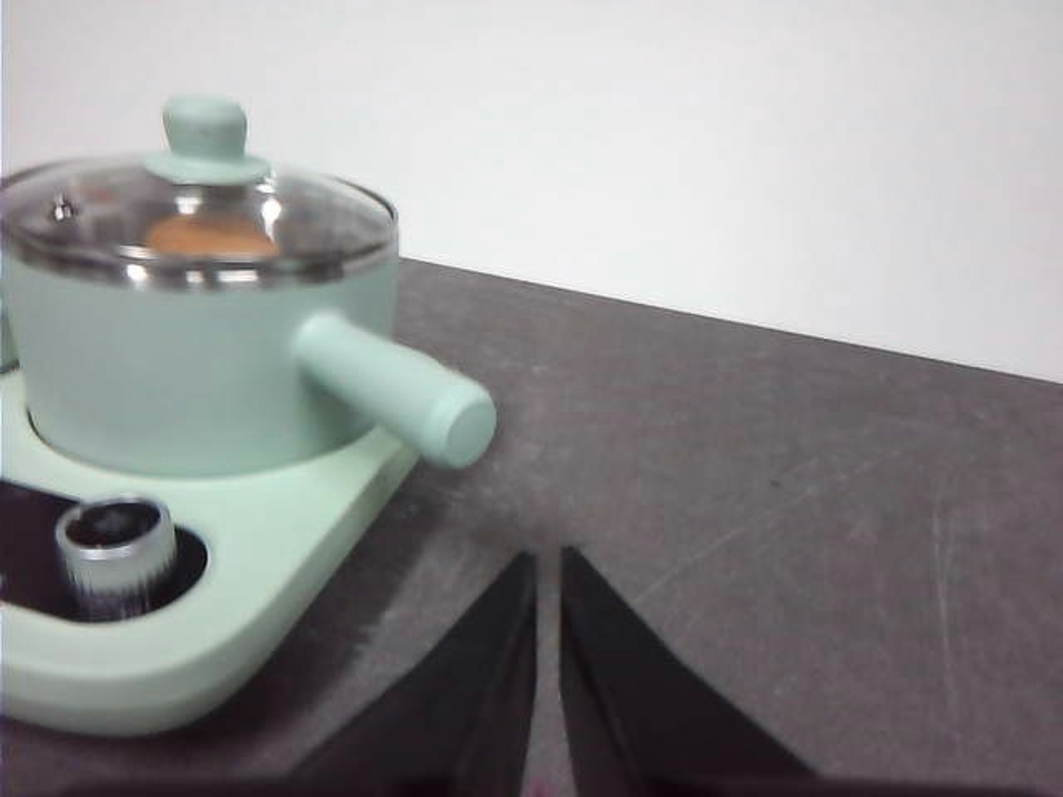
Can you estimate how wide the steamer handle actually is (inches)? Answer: 1.2 inches
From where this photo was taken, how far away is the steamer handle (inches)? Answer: 10.1 inches
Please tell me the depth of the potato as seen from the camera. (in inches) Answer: 10.7 inches
